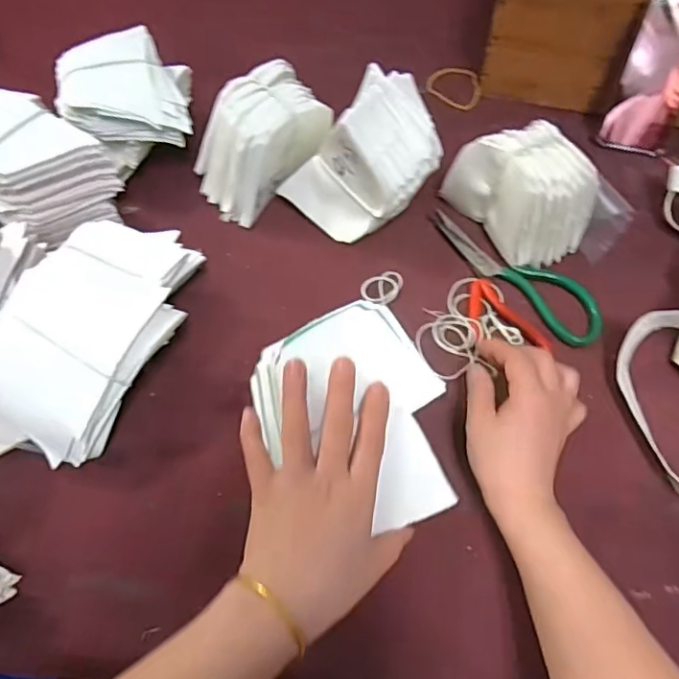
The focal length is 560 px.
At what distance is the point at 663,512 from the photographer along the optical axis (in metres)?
0.42

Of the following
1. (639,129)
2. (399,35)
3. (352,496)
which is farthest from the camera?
(399,35)

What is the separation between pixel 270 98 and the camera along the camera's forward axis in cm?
52.3

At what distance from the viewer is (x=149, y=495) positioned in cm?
42.1

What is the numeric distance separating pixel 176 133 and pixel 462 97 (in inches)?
13.29

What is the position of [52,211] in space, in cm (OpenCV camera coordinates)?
(-26.6, -11.9, 52.4)

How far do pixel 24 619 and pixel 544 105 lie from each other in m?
0.70

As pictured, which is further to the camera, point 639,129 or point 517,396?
point 639,129

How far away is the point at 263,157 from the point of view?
51.7 cm

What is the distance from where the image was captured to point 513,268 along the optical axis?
1.705 feet

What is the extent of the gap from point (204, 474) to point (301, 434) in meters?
0.11

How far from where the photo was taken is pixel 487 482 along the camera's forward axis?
0.39 metres

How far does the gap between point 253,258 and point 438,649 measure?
14.32 inches

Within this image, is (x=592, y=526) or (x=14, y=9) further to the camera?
(x=14, y=9)

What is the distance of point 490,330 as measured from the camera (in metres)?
0.50

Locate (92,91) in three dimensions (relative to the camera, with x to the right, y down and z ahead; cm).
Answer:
(-23.8, -23.9, 54.4)

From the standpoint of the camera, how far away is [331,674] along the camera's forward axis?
37.5 centimetres

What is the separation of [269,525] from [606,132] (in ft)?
1.81

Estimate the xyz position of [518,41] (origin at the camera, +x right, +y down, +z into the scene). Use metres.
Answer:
(0.193, -0.322, 0.611)

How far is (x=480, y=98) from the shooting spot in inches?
26.35

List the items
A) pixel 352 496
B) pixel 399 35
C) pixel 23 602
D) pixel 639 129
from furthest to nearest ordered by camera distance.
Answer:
pixel 399 35
pixel 639 129
pixel 23 602
pixel 352 496

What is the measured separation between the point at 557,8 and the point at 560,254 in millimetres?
263

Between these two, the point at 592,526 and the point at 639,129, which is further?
the point at 639,129
